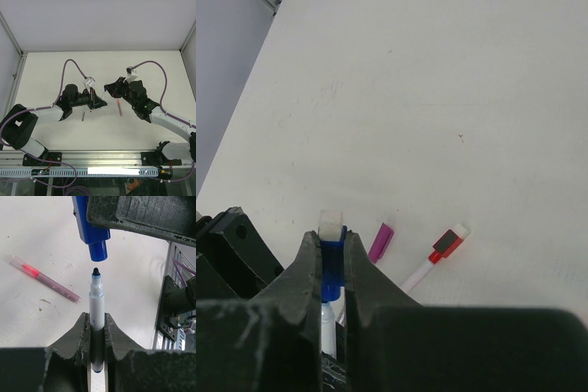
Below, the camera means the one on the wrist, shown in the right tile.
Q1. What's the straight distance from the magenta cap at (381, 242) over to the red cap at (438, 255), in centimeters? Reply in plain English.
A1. Straight-line distance, the magenta cap at (381, 242) to the red cap at (438, 255): 6.2 cm.

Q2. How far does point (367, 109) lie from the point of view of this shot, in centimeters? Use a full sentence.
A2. In this image, the depth of point (367, 109) is roughly 45.1 cm.

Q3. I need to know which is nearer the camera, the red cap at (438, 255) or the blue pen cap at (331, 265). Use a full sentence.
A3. When the red cap at (438, 255) and the blue pen cap at (331, 265) are compared by distance to the camera, the closer is the blue pen cap.

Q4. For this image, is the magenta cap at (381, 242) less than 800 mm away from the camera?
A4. yep

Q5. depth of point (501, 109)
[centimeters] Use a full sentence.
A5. Relative to the camera, point (501, 109) sits at a depth of 35.3 cm.

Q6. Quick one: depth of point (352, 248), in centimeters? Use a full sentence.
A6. Point (352, 248) appears at a camera distance of 12.0 cm.

